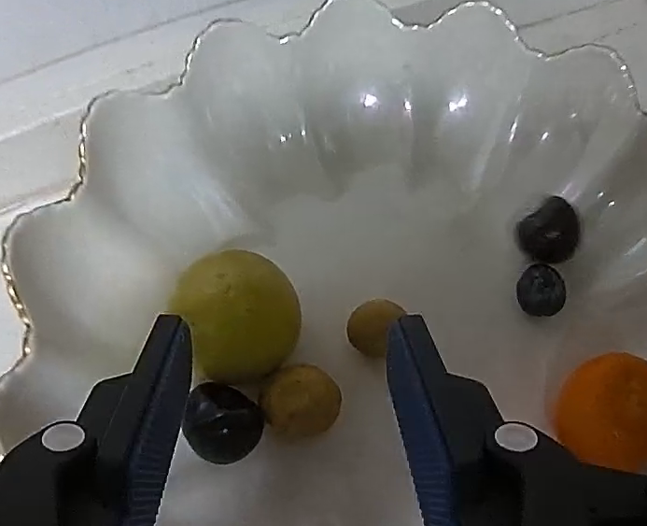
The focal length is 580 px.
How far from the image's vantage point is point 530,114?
243mm

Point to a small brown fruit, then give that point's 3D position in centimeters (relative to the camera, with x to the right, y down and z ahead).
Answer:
(301, 402), at (-0.7, 4.7, 18.8)

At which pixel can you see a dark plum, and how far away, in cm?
(223, 420), 18.3 cm

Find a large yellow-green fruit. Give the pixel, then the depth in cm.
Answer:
(237, 316), 18.7 cm

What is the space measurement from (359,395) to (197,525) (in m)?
0.077

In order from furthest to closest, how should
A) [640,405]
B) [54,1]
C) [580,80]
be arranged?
[580,80]
[54,1]
[640,405]

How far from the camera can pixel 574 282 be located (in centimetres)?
23.3

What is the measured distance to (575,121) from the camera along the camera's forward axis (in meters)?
0.235

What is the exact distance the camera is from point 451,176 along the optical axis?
0.258 meters

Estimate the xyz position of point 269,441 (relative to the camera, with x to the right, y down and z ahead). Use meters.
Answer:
(-0.019, 0.065, 0.202)

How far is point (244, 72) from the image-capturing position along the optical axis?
230 mm

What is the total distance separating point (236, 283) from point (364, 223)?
82 mm

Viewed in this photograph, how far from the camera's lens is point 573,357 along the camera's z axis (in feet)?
0.714

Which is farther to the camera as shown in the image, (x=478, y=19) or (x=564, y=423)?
(x=478, y=19)

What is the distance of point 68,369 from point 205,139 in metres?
0.109

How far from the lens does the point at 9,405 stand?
145 mm

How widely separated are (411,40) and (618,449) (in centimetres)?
19.1

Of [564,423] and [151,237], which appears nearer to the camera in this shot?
[564,423]

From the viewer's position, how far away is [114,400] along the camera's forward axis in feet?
0.304

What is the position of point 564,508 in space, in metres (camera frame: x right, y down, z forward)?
(0.032, 0.034, 0.068)
